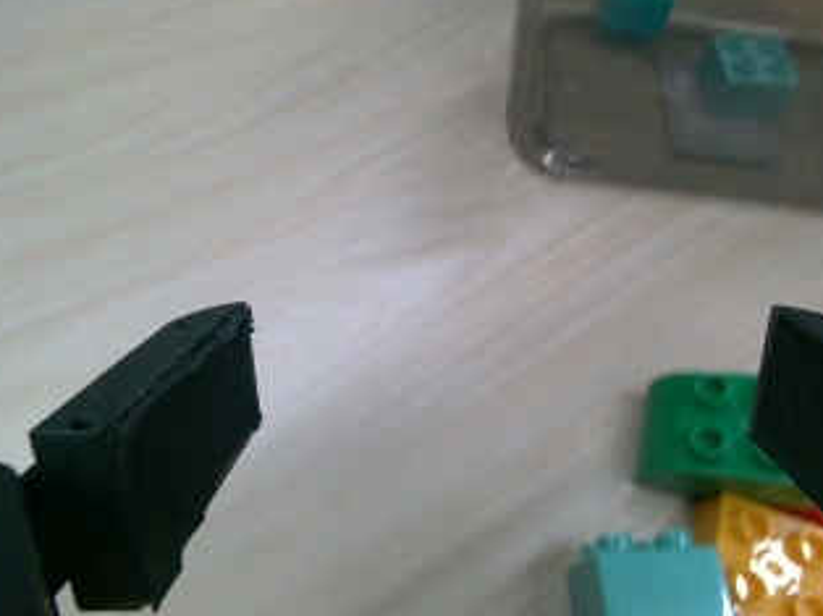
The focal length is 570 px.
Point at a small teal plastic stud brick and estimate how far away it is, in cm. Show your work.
Position in the image: (748, 77)
Endpoints: (748, 35), (748, 114)
Size in pixels = 114 - 35 = 79 px
Physical size ~ 3.7 cm
Distance = focal length * physical size / size in pixels = 570 * 3.7 / 79 = 26.7 cm
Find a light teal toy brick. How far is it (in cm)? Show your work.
Position in the image: (632, 577)
Endpoints: (567, 574), (722, 574)
Size in pixels = 722 - 567 = 155 px
Physical size ~ 3.9 cm
Distance = focal length * physical size / size in pixels = 570 * 3.9 / 155 = 14.3 cm
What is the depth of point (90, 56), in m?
0.269
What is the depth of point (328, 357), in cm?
19.7
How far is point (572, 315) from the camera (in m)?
0.211
